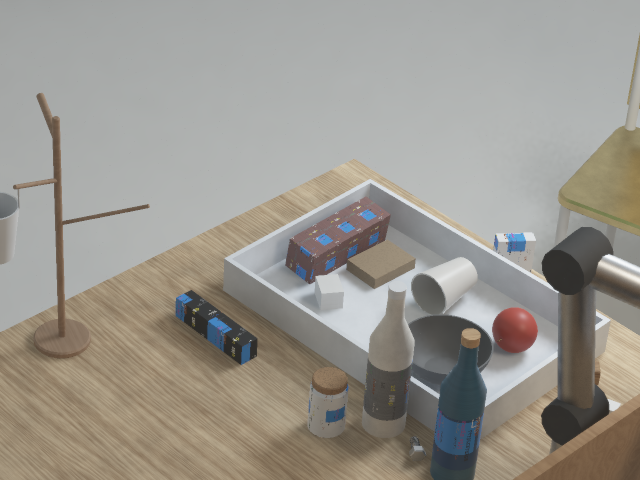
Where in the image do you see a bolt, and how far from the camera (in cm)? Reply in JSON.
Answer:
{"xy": [416, 450], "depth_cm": 317.7}

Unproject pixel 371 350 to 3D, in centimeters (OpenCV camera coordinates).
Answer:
(8.6, 18.5, 314.8)

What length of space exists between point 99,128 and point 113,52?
0.44 metres

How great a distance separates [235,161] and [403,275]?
194.1 cm

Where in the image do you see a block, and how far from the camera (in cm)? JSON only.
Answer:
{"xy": [329, 292], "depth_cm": 348.7}

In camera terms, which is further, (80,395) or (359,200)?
(359,200)

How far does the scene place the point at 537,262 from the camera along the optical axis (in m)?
5.17

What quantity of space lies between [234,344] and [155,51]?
274.2cm

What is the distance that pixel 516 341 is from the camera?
3388 millimetres

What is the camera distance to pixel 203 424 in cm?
323.6

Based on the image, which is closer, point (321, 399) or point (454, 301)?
point (321, 399)

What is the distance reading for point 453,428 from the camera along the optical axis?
10.069 ft

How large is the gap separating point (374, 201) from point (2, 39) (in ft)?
8.36

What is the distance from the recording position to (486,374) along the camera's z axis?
3.38 m

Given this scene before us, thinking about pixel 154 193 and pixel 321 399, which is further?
pixel 154 193

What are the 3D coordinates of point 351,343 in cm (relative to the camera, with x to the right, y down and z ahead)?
(5.6, 18.3, 332.4)

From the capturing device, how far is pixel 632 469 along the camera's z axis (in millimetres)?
3007

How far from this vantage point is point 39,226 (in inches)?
203.44

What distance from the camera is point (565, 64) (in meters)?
6.04
